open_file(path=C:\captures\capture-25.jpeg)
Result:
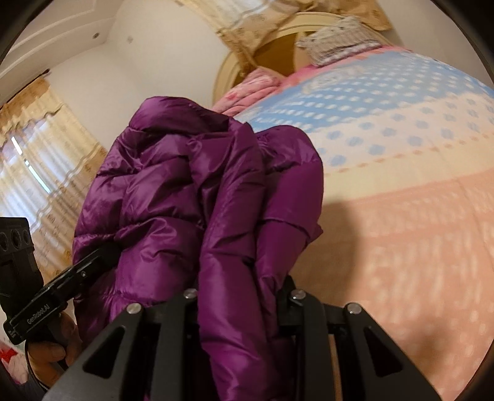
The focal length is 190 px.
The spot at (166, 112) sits 139 mm from the camera.
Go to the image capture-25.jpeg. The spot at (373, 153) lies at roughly 234 mm from the camera.
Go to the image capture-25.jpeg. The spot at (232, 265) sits 85 mm from the camera.
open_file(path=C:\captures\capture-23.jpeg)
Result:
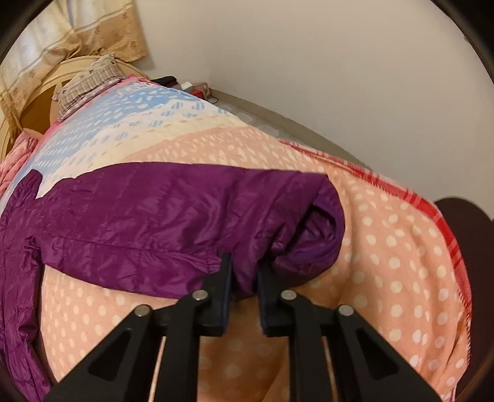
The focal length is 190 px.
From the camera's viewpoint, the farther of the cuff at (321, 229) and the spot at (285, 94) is the spot at (285, 94).
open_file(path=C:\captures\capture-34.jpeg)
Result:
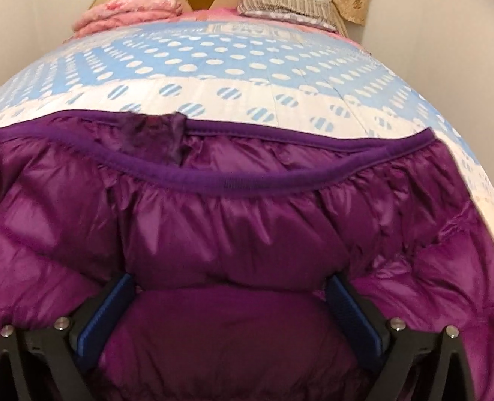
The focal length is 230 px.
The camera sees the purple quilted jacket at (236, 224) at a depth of 100 mm.
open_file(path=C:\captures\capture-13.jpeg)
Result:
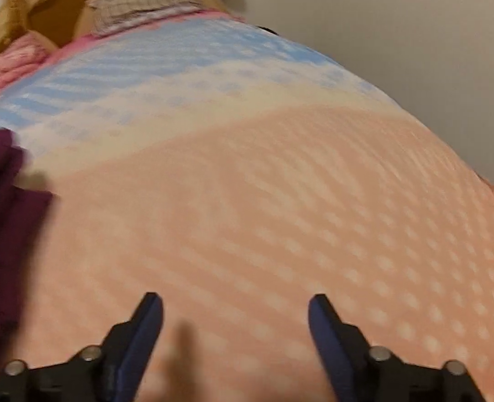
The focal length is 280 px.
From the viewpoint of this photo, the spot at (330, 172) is 243 mm away.
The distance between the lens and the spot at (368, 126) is 309 mm.
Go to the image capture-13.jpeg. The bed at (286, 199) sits 221 mm from the camera.
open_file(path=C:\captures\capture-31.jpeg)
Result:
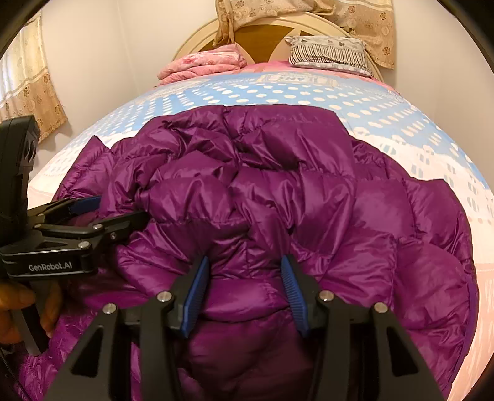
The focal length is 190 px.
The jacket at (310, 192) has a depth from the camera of 118 mm.
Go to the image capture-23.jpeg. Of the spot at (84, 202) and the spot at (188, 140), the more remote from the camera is the spot at (188, 140).
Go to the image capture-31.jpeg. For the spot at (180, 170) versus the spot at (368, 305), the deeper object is the spot at (180, 170).
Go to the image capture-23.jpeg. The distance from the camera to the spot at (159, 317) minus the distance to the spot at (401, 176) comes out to -757 mm.
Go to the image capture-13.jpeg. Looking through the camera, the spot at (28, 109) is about 503 mm away.
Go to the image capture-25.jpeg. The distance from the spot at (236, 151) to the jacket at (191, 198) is 44 mm.
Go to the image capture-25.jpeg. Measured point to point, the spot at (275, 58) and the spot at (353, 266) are 1691 mm apart.
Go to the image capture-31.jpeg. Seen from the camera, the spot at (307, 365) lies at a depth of 61 mm.
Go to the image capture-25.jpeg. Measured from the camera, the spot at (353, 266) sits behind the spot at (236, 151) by 41 mm.
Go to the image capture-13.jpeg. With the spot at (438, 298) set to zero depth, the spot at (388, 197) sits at 70 mm.
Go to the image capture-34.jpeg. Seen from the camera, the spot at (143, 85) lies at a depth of 273 mm.
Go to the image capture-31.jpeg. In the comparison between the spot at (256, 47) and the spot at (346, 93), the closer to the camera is the spot at (346, 93).
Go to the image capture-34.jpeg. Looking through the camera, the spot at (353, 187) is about 115 mm away.
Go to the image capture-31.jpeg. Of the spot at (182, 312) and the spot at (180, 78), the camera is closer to the spot at (182, 312).
